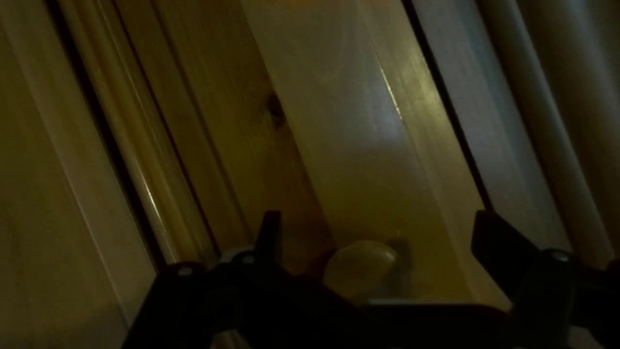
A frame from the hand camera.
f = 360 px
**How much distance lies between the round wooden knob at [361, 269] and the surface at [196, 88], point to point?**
13.6 centimeters

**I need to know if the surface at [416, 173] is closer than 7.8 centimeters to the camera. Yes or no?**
no

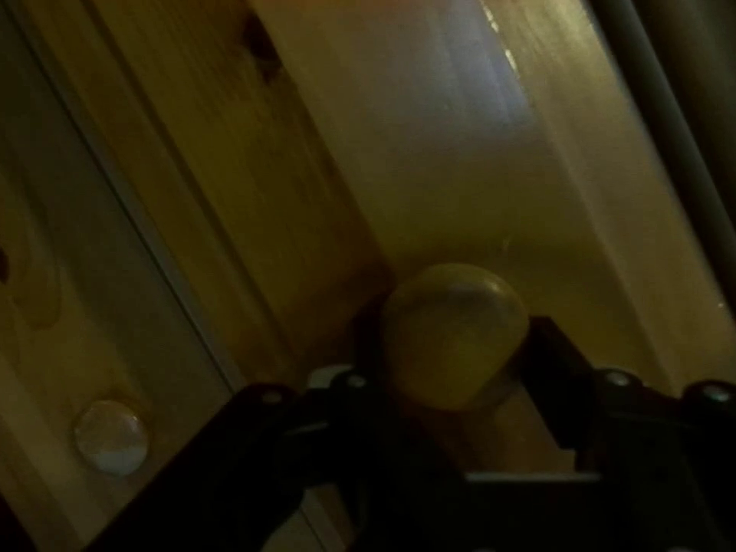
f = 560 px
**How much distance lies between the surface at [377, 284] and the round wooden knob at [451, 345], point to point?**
3.2 centimeters

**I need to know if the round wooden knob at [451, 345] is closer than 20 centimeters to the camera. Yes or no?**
yes

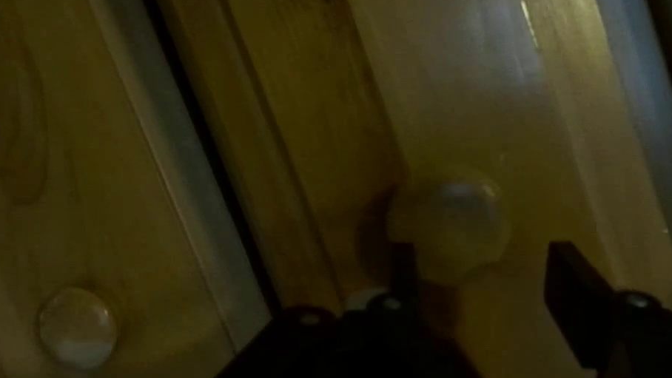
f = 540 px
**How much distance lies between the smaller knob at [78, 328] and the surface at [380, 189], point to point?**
19.7 centimeters

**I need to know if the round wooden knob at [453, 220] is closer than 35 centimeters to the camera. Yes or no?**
yes

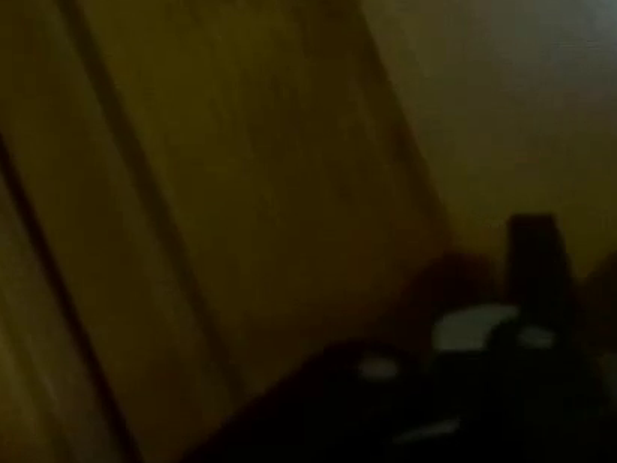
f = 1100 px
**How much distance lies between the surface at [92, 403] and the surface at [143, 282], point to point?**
2.2 centimeters

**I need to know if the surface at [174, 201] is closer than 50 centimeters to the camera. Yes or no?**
yes

